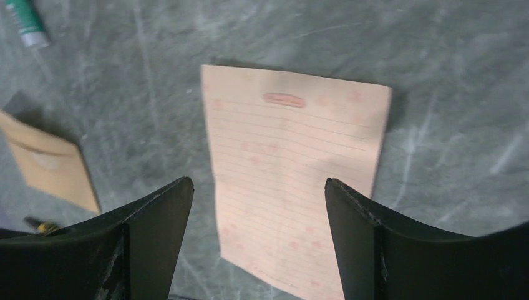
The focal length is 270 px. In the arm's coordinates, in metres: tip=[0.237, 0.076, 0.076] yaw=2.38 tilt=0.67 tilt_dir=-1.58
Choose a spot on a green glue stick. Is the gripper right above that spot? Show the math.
Green glue stick: pixel (32, 34)
Going straight down, the gripper lands at: (305, 142)
Error right in the image ~ -0.311 m
Error up in the image ~ 0.078 m
Image right, in the arm's axes = (cos(yaw), sin(yaw)) = (cos(2.38), sin(2.38)) = (-0.724, 0.690)
Image up, in the arm's axes = (-sin(yaw), cos(yaw)) = (-0.690, -0.724)
Move = error right * image right + error up * image up = -0.311 * (-0.724, 0.690) + 0.078 * (-0.690, -0.724) = (0.171, -0.271) m
Goal = tip + move = (0.237, 0.076) + (0.171, -0.271) = (0.408, -0.195) m
Distance to move = sqrt(0.171**2 + (-0.271)**2) = 0.320 m
Lined up (within 0.02 m)? 0.320 >= 0.02, so no
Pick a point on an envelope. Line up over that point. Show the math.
Envelope: pixel (48, 157)
Going straight down, the gripper lands at: (305, 142)
Error right in the image ~ -0.412 m
Error up in the image ~ -0.097 m
Image right, in the arm's axes = (cos(yaw), sin(yaw)) = (cos(2.38), sin(2.38)) = (-0.724, 0.690)
Image up, in the arm's axes = (-sin(yaw), cos(yaw)) = (-0.690, -0.724)
Move = error right * image right + error up * image up = -0.412 * (-0.724, 0.690) + (-0.097) * (-0.690, -0.724) = (0.365, -0.214) m
Goal = tip + move = (0.237, 0.076) + (0.365, -0.214) = (0.602, -0.138) m
Distance to move = sqrt(0.365**2 + (-0.214)**2) = 0.423 m
Lined up before the move (within 0.02 m)? 0.423 >= 0.02, so no
